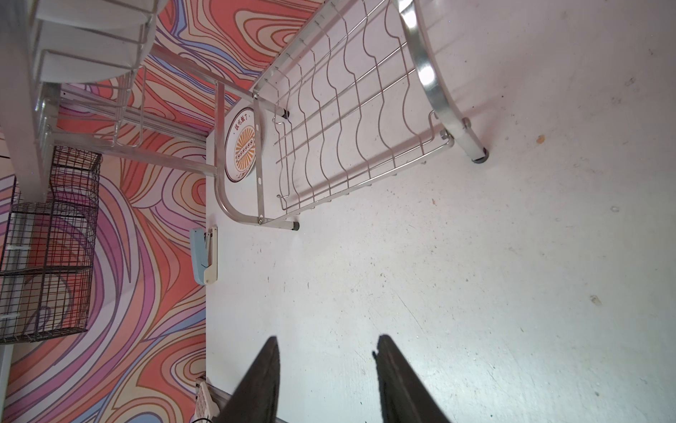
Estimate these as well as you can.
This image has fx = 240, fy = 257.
**Question:** What is the depth value of the surface at [191, 351], in m?
**Answer:** 0.683 m

**Question:** Give me the direct distance from the surface at [152, 278] to the surface at [477, 89]. Give it in m.
**Answer:** 0.838 m

**Question:** What's the straight distance from the surface at [337, 298] over to the surface at [123, 309], in m?
**Answer:** 0.609 m

**Question:** Give the depth of the surface at [316, 132] relative to the camera. Give it in m.
**Answer:** 0.441 m

